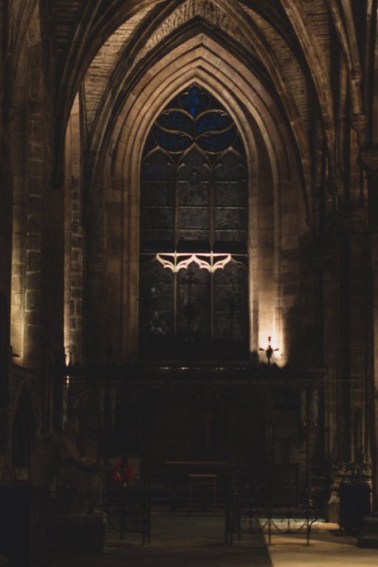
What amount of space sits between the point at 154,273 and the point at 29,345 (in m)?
9.55

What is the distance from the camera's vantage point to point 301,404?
88.6 feet

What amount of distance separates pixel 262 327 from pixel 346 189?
756cm

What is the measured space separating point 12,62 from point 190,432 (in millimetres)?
12430

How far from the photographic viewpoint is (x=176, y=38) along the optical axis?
100ft

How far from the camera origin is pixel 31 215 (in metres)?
22.4

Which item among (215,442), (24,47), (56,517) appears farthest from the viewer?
(215,442)

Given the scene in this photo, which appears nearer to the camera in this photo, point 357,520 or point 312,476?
point 357,520

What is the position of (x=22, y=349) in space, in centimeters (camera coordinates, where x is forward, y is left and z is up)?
(2176, 269, -107)

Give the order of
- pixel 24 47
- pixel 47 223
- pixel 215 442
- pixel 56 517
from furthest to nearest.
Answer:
pixel 215 442 > pixel 47 223 > pixel 24 47 > pixel 56 517

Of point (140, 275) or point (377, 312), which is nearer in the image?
point (377, 312)

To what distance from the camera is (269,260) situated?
3080 cm

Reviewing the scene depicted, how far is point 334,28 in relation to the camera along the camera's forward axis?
74.4 feet

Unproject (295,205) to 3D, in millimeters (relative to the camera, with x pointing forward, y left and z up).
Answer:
(30380, -2426, 1764)

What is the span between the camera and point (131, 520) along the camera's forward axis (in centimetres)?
2042

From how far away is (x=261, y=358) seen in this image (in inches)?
1179

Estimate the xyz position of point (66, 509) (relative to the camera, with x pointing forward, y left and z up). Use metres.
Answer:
(16.41, 1.48, -2.74)

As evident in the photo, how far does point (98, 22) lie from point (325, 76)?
4682mm

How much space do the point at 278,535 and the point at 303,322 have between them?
10.3m

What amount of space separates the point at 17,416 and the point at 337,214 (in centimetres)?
658

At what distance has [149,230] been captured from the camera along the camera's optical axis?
3148 centimetres

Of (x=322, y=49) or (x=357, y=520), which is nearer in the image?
(x=357, y=520)

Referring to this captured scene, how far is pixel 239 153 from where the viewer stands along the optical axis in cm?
3178
